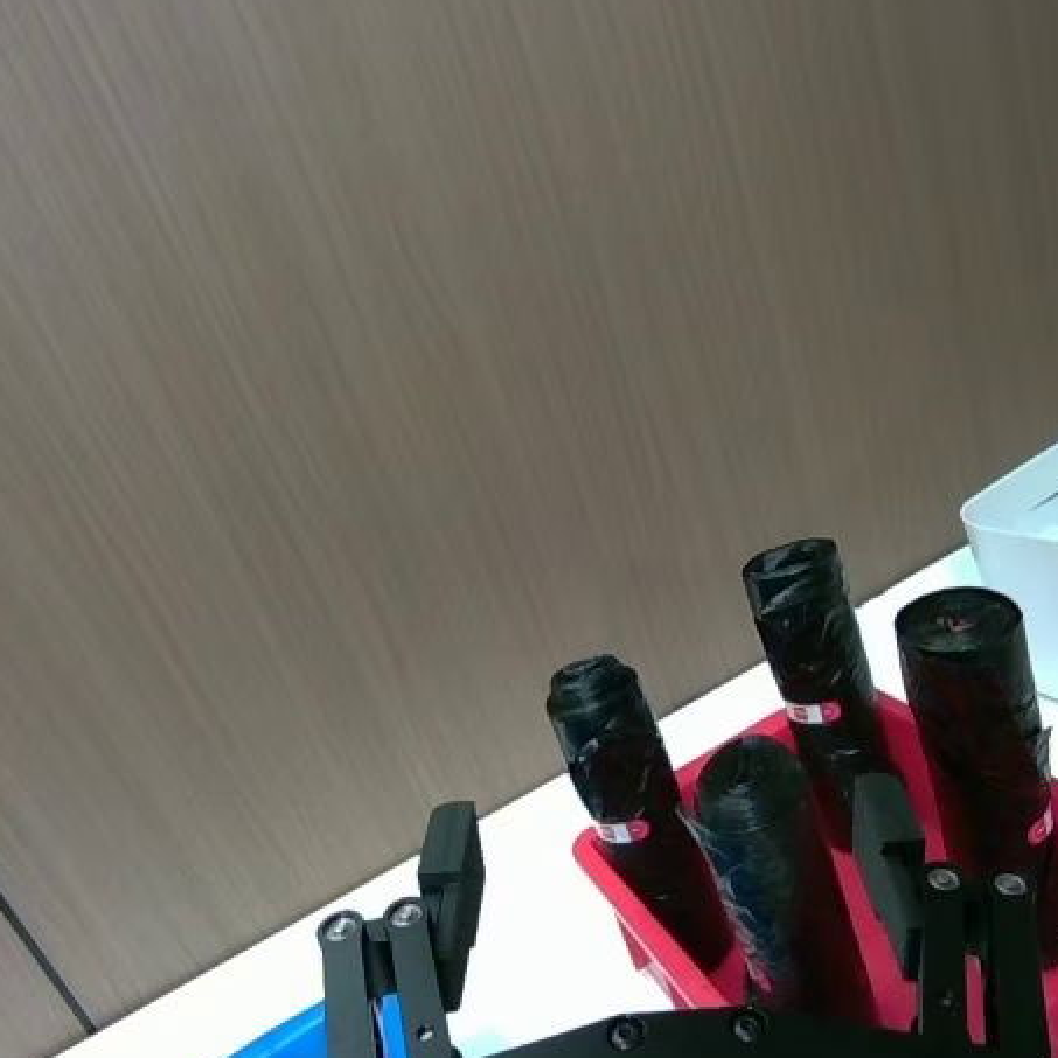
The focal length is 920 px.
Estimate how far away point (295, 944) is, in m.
0.546
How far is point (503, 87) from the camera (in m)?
0.526
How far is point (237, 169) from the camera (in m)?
0.475
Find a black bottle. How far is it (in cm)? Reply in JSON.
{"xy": [608, 734], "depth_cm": 38.7}
